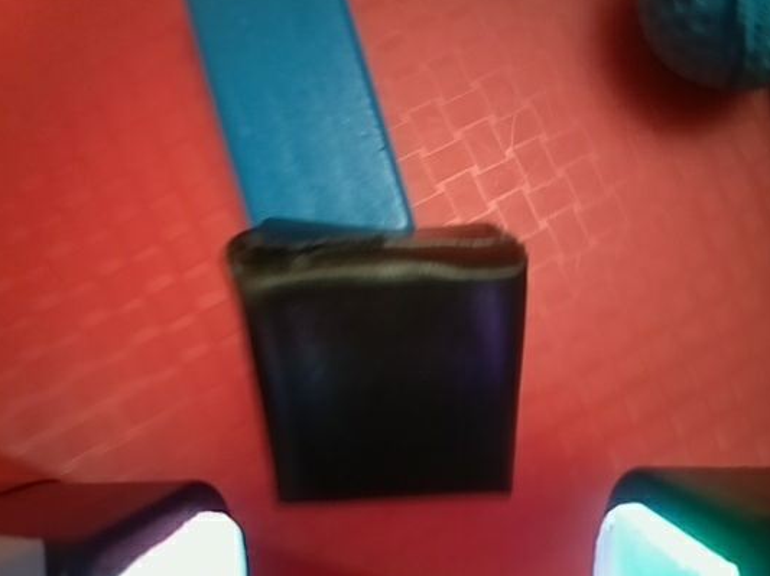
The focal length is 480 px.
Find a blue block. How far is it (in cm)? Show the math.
Pixel: (312, 159)
Edges: (225, 132), (371, 88)
Span in the image = √((371 - 225)² + (132 - 88)²) = 152 px
Real span ≈ 2.9 cm
Distance from the camera = focal length · real span / span in the image = 480 · 2.9 / 152 = 9.2 cm
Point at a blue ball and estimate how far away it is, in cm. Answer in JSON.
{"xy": [727, 39], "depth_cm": 7.9}
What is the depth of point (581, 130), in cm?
10.5
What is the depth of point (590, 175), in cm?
10.5
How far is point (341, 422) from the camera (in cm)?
7.7
